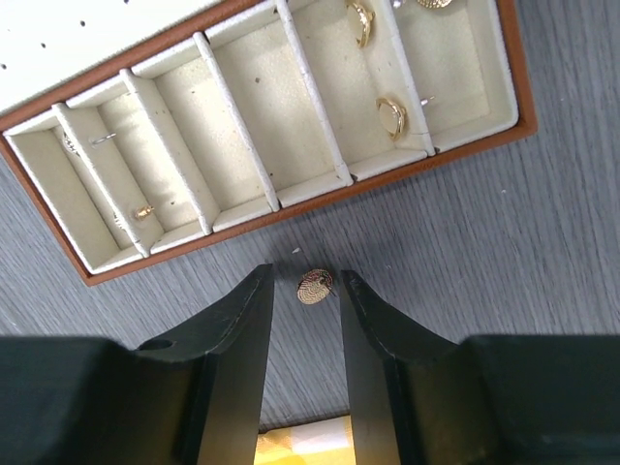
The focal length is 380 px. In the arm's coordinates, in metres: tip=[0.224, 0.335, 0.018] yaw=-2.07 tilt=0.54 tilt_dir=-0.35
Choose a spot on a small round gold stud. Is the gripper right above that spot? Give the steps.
Small round gold stud: pixel (315, 286)
Where the gripper would land: (304, 277)
Gap right in the picture ≈ 0.005 m
Gap up in the picture ≈ -0.002 m
Picture right, in the arm's axes = (cos(yaw), sin(yaw)) = (cos(-2.07), sin(-2.07)) = (-0.479, -0.878)
Picture up, in the arm's axes = (-sin(yaw), cos(yaw)) = (0.878, -0.479)
Move = gap right × picture right + gap up × picture up = 0.005 × (-0.479, -0.878) + (-0.002) × (0.878, -0.479) = (-0.004, -0.003) m
New position = tip + move = (0.224, 0.335) + (-0.004, -0.003) = (0.220, 0.332) m
Length of the move = √((-0.004)² + (-0.003)²) = 0.005 m
Lined up (within 0.02 m)? 0.005 < 0.02, so yes
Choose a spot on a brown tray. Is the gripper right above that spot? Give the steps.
Brown tray: pixel (293, 210)
Where the gripper would land: (304, 277)
Gap right in the picture ≈ -0.001 m
Gap up in the picture ≈ 0.034 m
Picture right, in the arm's axes = (cos(yaw), sin(yaw)) = (cos(-2.07), sin(-2.07)) = (-0.479, -0.878)
Picture up, in the arm's axes = (-sin(yaw), cos(yaw)) = (0.878, -0.479)
Move = gap right × picture right + gap up × picture up = -0.001 × (-0.479, -0.878) + 0.034 × (0.878, -0.479) = (0.030, -0.015) m
New position = tip + move = (0.224, 0.335) + (0.030, -0.015) = (0.254, 0.320) m
Length of the move = √(0.030² + (-0.015)²) = 0.034 m
Lined up (within 0.02 m)? 0.034 ≥ 0.02, so no
